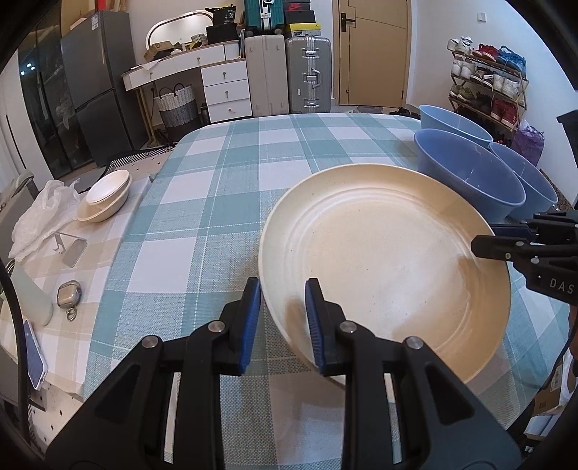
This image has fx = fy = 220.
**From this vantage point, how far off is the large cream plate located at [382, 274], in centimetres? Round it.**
I'd say 18 cm.

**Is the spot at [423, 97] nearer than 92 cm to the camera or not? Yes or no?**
no

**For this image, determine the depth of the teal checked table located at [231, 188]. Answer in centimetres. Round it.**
Looks like 37 cm.

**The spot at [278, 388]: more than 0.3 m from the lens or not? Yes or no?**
no

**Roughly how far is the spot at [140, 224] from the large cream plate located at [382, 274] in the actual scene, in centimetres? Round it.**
Around 36 cm, point to point.

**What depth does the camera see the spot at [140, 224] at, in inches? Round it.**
13 in, roughly.

